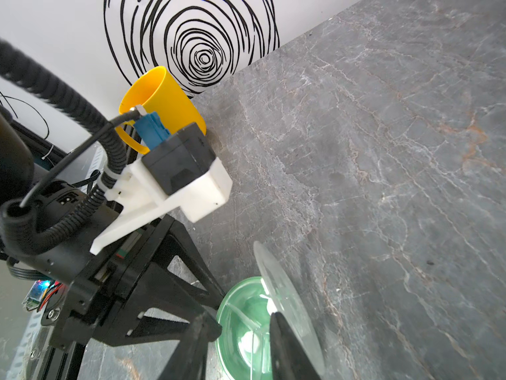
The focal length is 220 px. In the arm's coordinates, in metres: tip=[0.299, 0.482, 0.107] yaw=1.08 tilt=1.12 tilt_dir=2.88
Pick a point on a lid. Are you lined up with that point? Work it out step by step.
Lid: pixel (308, 340)
Where the gripper would land if it went straight down: (292, 339)
Error right in the image ≈ 0.013 m
Error up in the image ≈ -0.001 m
Image right, in the arm's axes = (cos(yaw), sin(yaw)) = (cos(1.08), sin(1.08)) = (0.471, 0.882)
Image up, in the arm's axes = (-sin(yaw), cos(yaw)) = (-0.882, 0.471)
Move = error right × image right + error up × image up = 0.013 × (0.471, 0.882) + (-0.001) × (-0.882, 0.471) = (0.007, 0.011) m
Goal = tip + move = (0.299, 0.482) + (0.007, 0.011) = (0.306, 0.493) m
Distance to move = √(0.007² + 0.011²) = 0.013 m
Lined up (within 0.02 m)? 0.013 < 0.02, so yes
